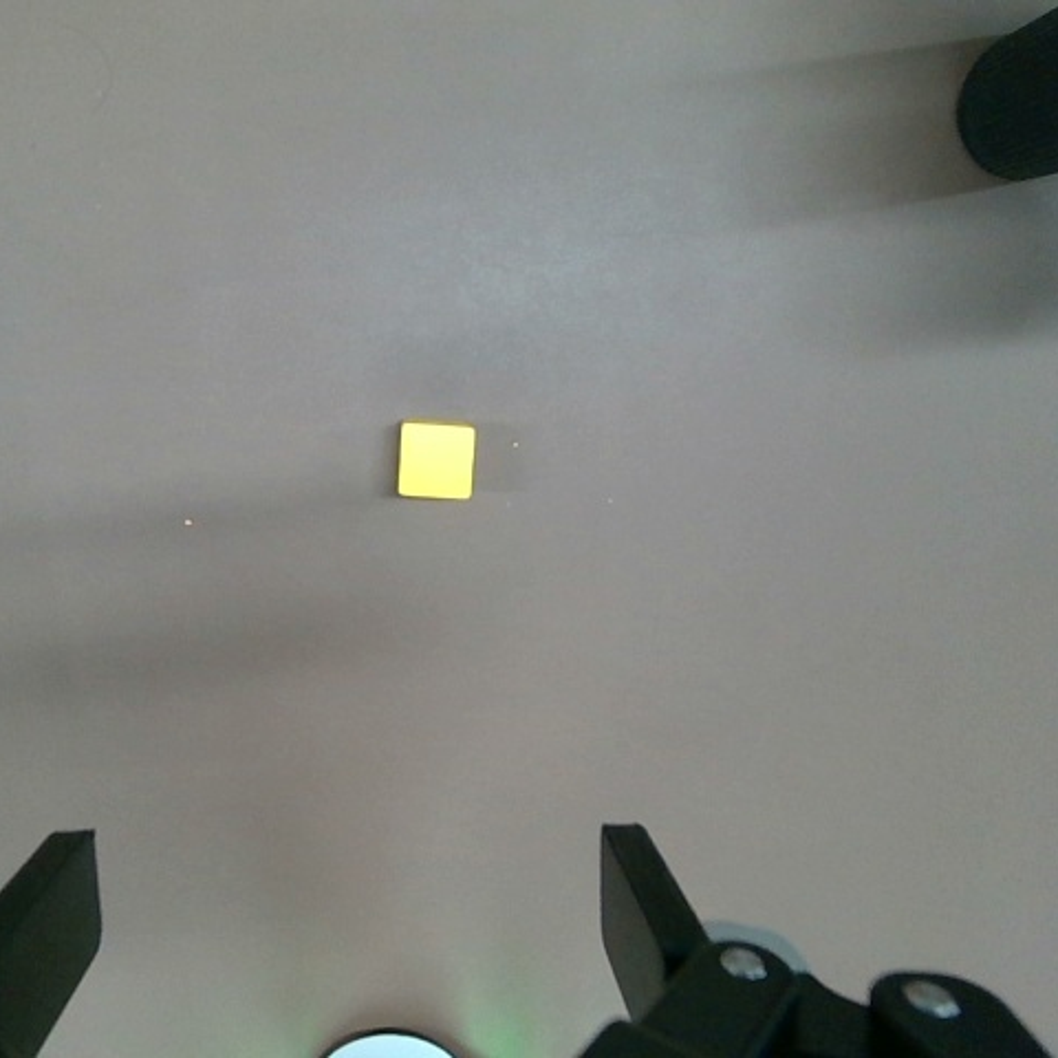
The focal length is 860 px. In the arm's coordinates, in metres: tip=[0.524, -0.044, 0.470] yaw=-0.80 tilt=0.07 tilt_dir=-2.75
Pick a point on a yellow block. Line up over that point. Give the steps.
Yellow block: at (437, 450)
Spot straight below the gripper: (402, 497)
Error right in the image: about 0.026 m
Error up in the image: about 0.038 m
Image right, in the arm's axes = (cos(yaw), sin(yaw)) = (cos(-0.80), sin(-0.80)) = (0.697, -0.717)
Image up, in the arm's axes = (-sin(yaw), cos(yaw)) = (0.717, 0.697)
Move = error right * image right + error up * image up = 0.026 * (0.697, -0.717) + 0.038 * (0.717, 0.697) = (0.045, 0.008) m
New position = tip + move = (0.524, -0.044) + (0.045, 0.008) = (0.569, -0.036) m
Distance to move = sqrt(0.045^2 + 0.008^2) = 0.046 m
Lined up before the move (within 0.02 m)? 0.046 >= 0.02, so no
